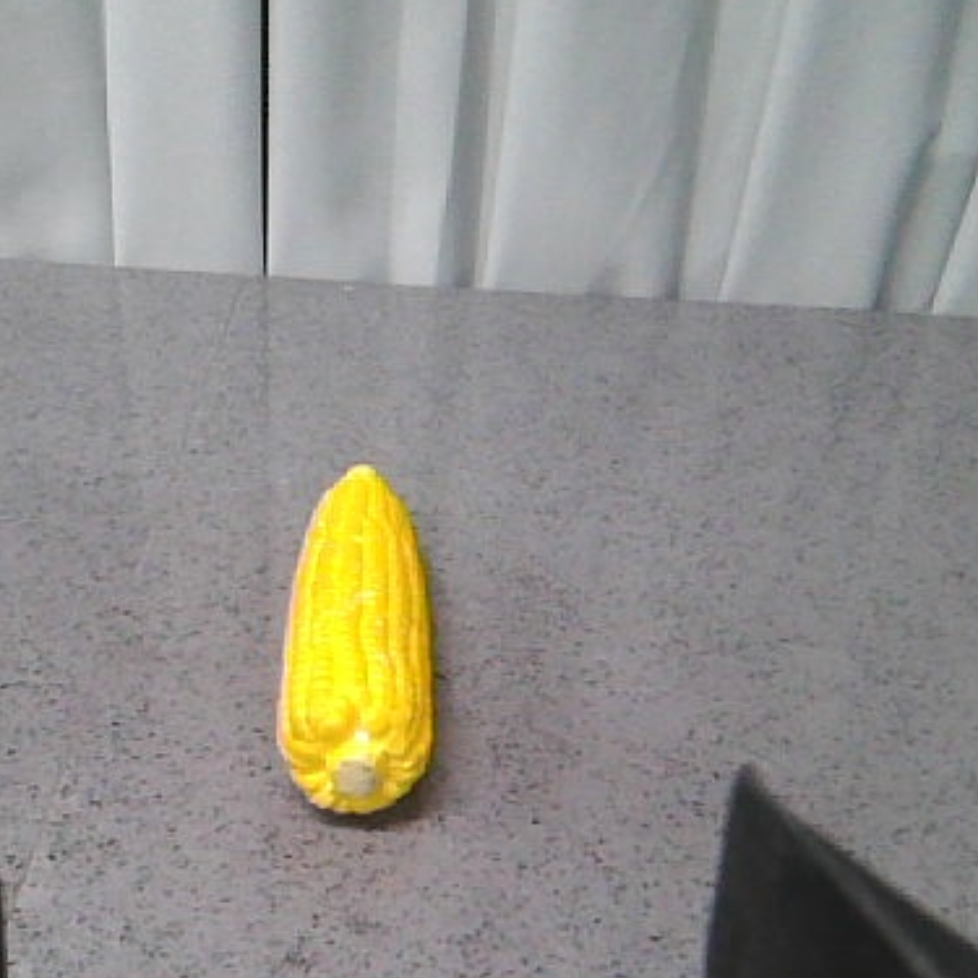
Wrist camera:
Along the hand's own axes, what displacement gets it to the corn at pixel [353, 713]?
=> 0.003 m right, 0.106 m down, 0.247 m forward
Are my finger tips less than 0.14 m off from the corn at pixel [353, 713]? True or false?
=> false
